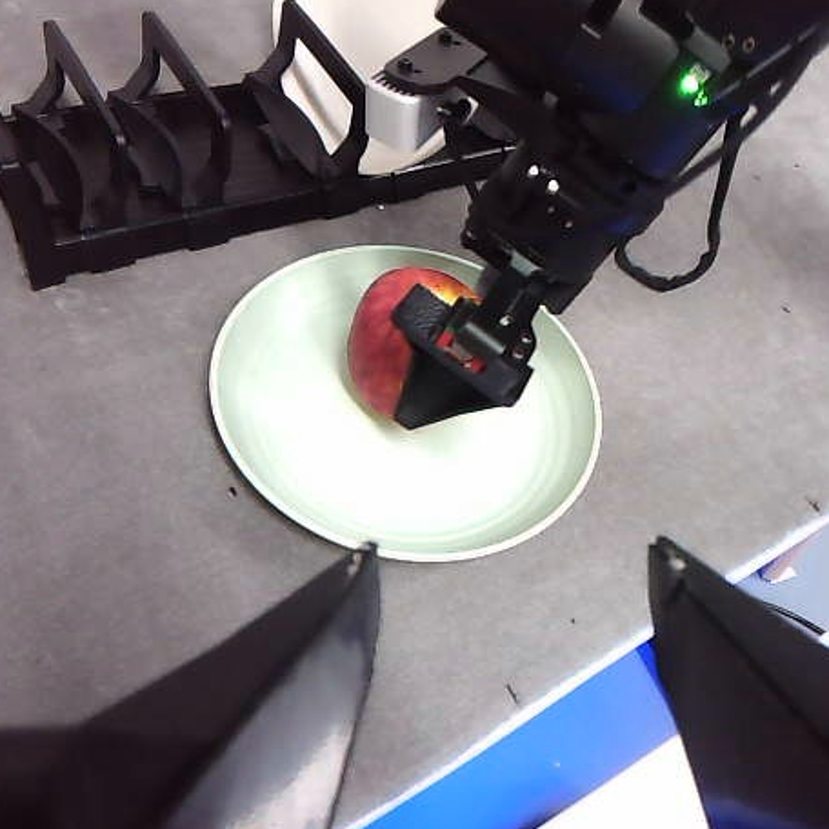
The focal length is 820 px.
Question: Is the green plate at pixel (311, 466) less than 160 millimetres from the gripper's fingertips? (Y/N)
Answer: N.

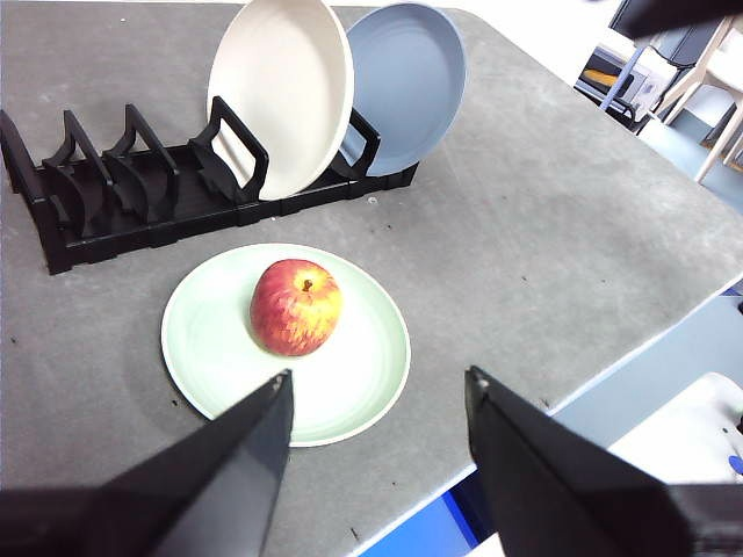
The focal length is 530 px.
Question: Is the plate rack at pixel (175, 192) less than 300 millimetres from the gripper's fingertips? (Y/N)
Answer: N.

